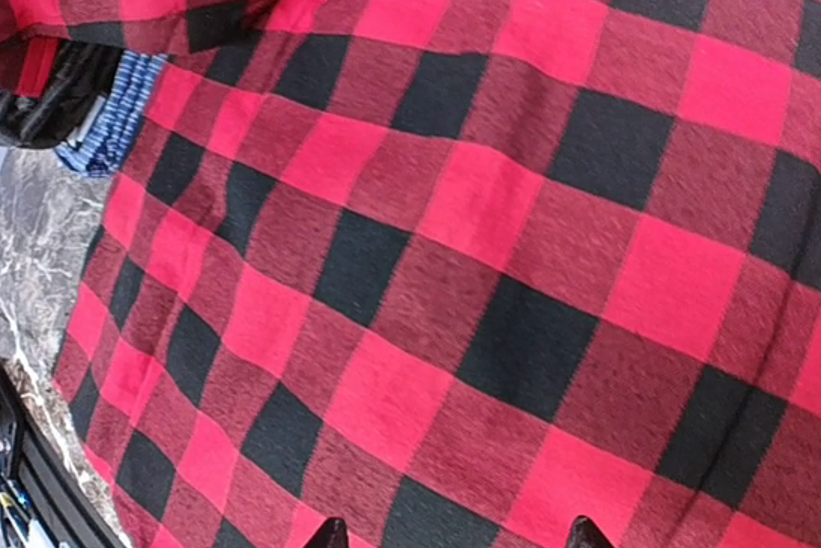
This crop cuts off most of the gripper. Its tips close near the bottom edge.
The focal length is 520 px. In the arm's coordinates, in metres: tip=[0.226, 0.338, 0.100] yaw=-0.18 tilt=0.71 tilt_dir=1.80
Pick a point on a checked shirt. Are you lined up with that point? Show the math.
Checked shirt: at (560, 249)
Spot straight below the gripper: (535, 473)
Error right in the picture ≈ 0.010 m
Error up in the picture ≈ 0.078 m
Picture right, in the arm's axes = (cos(yaw), sin(yaw)) = (cos(-0.18), sin(-0.18)) = (0.984, -0.179)
Picture up, in the arm's axes = (-sin(yaw), cos(yaw)) = (0.179, 0.984)
Move = error right × picture right + error up × picture up = 0.010 × (0.984, -0.179) + 0.078 × (0.179, 0.984) = (0.024, 0.075) m
New position = tip + move = (0.226, 0.338) + (0.024, 0.075) = (0.250, 0.413) m
Distance to move = √(0.024² + 0.075²) = 0.079 m
Lined up (within 0.02 m)? 0.079 ≥ 0.02, so no
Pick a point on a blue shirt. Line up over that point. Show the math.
Blue shirt: at (116, 121)
Spot straight below the gripper: (535, 473)
Error right in the picture ≈ -0.269 m
Error up in the picture ≈ 0.194 m
Picture right, in the arm's axes = (cos(yaw), sin(yaw)) = (cos(-0.18), sin(-0.18)) = (0.984, -0.179)
Picture up, in the arm's axes = (-sin(yaw), cos(yaw)) = (0.179, 0.984)
Move = error right × picture right + error up × picture up = -0.269 × (0.984, -0.179) + 0.194 × (0.179, 0.984) = (-0.230, 0.239) m
New position = tip + move = (0.226, 0.338) + (-0.230, 0.239) = (-0.004, 0.577) m
Distance to move = √((-0.230)² + 0.239²) = 0.332 m
Lined up to begin with (within 0.02 m)? 0.332 ≥ 0.02, so no
